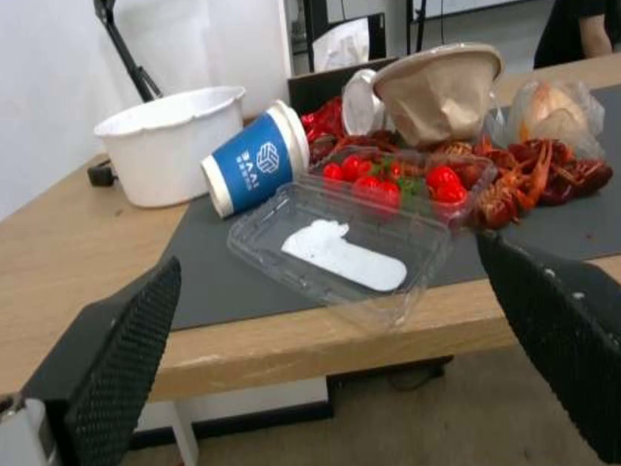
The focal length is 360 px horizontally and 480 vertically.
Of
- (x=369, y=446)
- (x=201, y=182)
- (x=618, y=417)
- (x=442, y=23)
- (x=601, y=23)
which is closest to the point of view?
(x=618, y=417)

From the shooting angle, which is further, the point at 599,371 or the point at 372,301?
the point at 372,301

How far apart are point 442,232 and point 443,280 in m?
0.036

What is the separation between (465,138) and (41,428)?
428 mm

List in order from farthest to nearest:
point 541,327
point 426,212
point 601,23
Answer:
point 601,23 > point 426,212 > point 541,327

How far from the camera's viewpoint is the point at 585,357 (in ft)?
0.249

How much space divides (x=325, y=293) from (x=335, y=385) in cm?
97.1

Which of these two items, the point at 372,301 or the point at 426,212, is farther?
the point at 426,212

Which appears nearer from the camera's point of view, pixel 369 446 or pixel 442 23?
pixel 369 446

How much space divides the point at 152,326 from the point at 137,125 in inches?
21.67

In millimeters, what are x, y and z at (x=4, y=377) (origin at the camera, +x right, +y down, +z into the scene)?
(-225, 80, 255)

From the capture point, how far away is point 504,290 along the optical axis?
0.107m

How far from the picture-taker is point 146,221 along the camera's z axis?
0.455 m

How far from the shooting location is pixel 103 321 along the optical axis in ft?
0.266

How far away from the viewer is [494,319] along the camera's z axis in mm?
235

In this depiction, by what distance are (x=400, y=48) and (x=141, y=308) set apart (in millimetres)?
2740

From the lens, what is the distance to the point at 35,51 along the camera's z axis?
29.00 inches

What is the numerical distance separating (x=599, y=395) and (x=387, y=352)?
0.558ft

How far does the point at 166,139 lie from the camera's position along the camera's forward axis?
0.435m

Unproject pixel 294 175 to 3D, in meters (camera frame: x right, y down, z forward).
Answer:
(-0.018, -0.051, 0.425)

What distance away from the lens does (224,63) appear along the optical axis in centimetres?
75.2

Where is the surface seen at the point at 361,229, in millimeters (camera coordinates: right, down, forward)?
(47, -2, 328)

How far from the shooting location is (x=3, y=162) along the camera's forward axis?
31.81 inches
